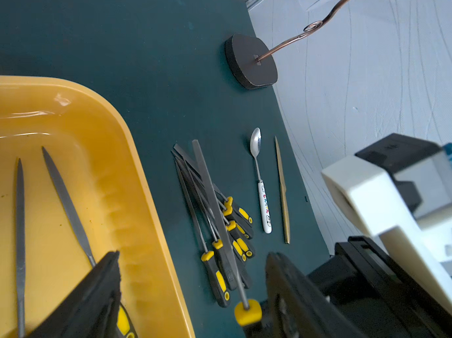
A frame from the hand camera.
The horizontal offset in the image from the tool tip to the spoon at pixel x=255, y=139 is 112 millimetres to the right.
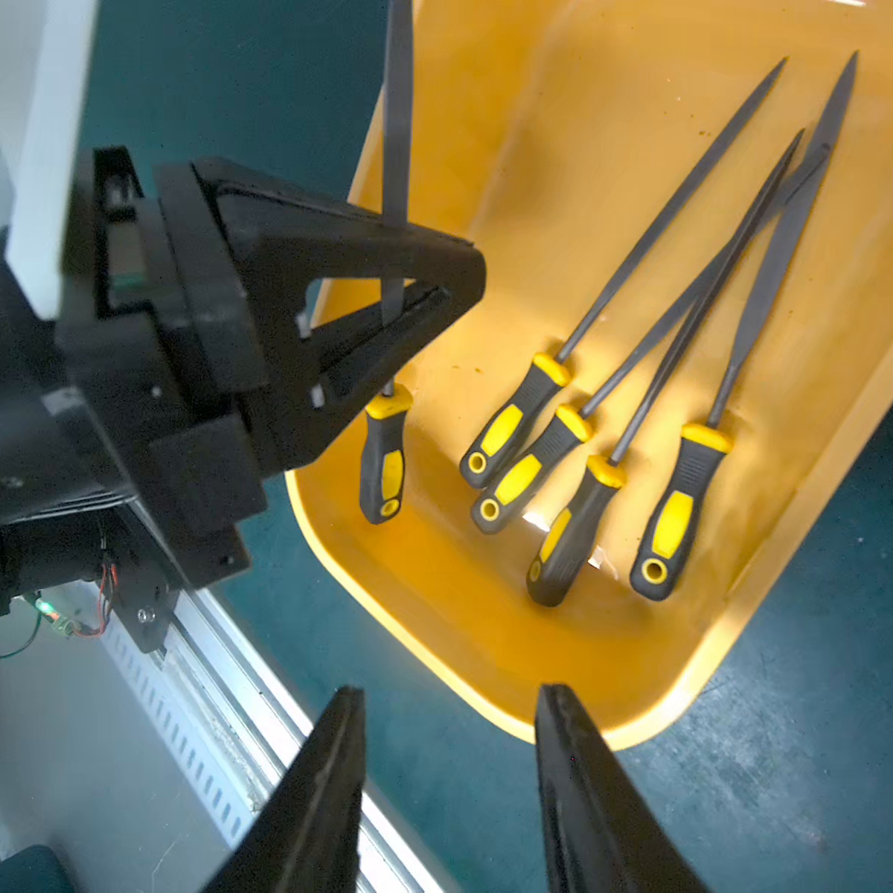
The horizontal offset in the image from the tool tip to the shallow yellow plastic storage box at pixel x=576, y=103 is 59 millimetres to the right.
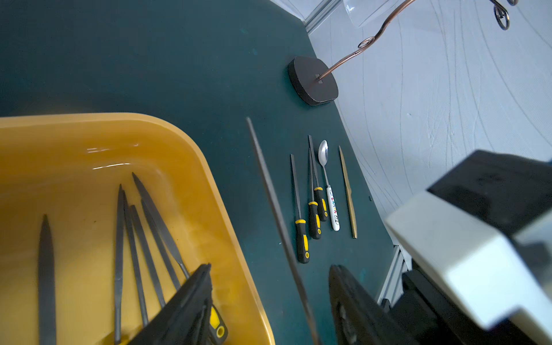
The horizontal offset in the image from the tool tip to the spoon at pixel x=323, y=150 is 107 millimetres to the right.
